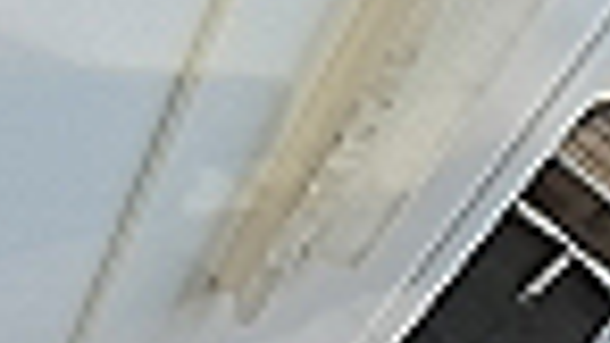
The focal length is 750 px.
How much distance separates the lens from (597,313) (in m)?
2.280

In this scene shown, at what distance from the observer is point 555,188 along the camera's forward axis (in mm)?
2738

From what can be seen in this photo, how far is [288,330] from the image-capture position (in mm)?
554

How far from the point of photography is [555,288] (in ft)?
7.560

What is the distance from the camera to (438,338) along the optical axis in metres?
1.877

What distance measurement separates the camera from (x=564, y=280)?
2.359 metres

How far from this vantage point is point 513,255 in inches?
92.61
